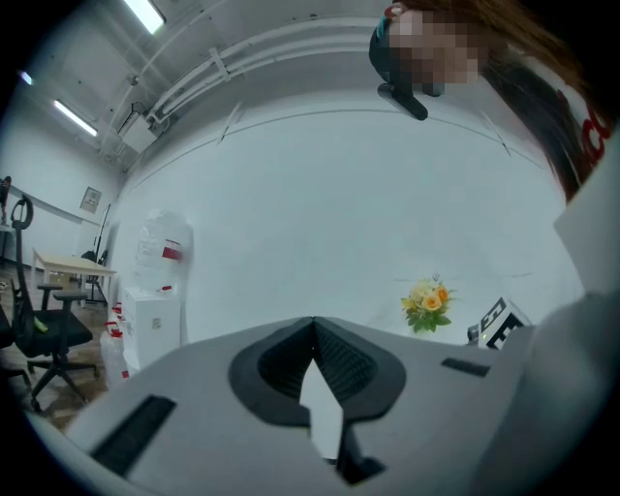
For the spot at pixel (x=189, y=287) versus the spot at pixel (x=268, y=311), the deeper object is the spot at pixel (x=189, y=287).
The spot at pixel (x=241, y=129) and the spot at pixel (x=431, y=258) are 147.7 cm apart.
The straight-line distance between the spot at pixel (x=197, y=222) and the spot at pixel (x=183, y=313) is 54.8 cm.
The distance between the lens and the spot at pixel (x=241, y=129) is 91.1 cm.
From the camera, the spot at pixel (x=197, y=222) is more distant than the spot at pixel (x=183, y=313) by 12.5 cm.
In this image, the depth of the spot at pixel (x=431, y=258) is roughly 47.6 cm.
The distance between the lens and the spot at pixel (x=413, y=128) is 62.3 cm.
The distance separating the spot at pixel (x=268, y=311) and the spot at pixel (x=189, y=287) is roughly 52.2 cm.
